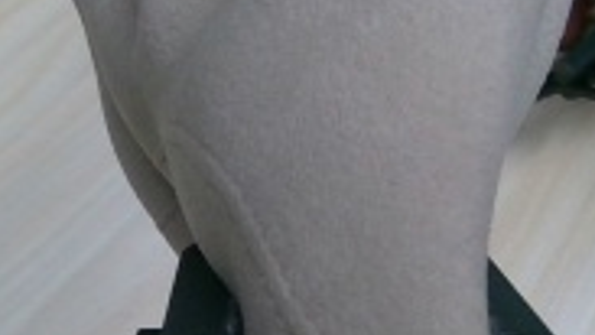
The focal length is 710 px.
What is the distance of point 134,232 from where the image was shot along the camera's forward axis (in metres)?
0.289

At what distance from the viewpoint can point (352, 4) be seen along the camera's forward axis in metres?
0.088

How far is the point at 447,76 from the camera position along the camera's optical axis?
8.8 cm

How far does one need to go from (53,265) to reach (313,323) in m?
0.222

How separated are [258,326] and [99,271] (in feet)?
0.696

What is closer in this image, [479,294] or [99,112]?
[479,294]

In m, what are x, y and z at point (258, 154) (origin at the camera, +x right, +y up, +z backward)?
(-0.005, 0.001, -0.083)

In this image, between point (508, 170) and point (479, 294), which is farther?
point (508, 170)

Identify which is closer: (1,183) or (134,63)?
(134,63)

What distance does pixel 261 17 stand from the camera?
0.088 meters

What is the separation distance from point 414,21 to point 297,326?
0.130 ft

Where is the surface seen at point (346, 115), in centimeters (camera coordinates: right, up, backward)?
(0.6, 0.6, -8.4)

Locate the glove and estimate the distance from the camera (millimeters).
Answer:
(343, 167), 83 millimeters

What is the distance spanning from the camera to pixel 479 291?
0.268ft

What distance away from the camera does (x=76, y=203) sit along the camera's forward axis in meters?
0.291

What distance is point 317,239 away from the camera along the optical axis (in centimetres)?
8.1

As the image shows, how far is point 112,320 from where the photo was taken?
26.8 centimetres

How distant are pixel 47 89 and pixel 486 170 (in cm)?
26.9
